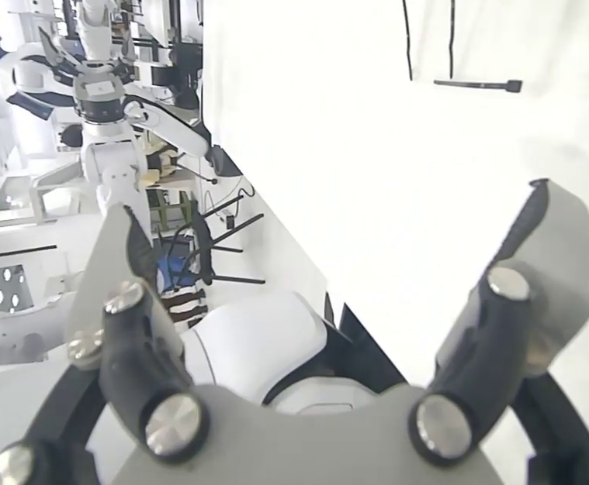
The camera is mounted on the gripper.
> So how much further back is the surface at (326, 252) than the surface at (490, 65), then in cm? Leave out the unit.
20.0
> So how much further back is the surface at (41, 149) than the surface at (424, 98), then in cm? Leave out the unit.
469.6
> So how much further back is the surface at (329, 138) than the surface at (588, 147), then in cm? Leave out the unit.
18.9
